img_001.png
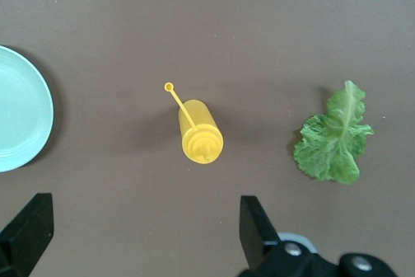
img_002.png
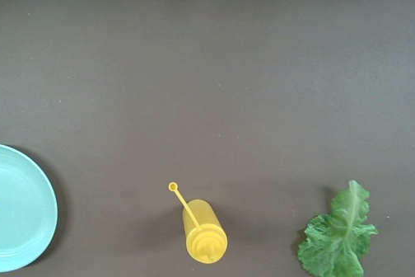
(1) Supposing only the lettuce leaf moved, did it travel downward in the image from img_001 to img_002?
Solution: Yes.
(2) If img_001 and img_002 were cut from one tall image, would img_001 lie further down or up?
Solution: Down.
